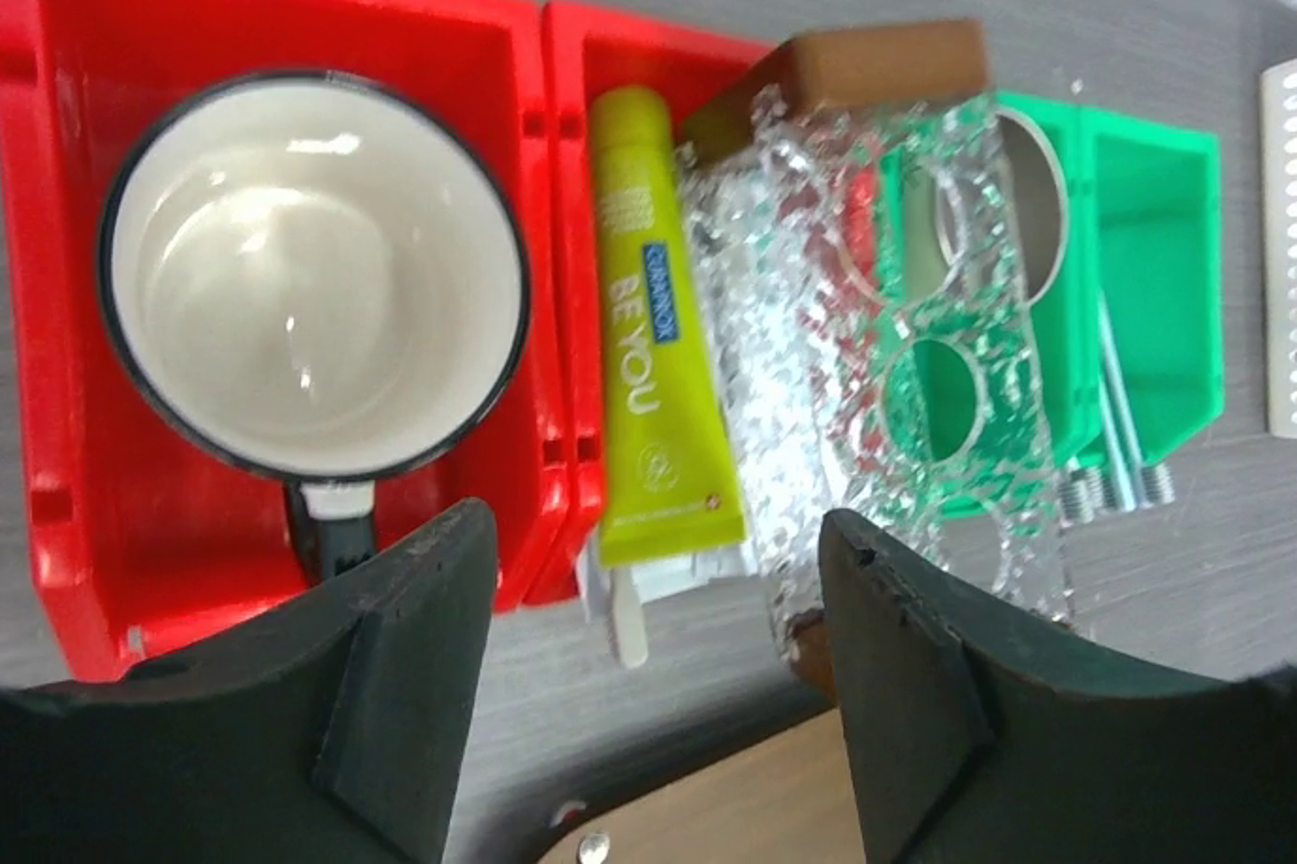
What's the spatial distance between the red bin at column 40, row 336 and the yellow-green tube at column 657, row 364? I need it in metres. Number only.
0.142

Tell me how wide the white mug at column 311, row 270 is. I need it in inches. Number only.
3.4

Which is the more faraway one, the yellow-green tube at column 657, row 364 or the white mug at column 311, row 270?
yellow-green tube

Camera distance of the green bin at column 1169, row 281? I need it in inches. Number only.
16.6

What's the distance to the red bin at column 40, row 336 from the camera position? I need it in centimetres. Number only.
16.4

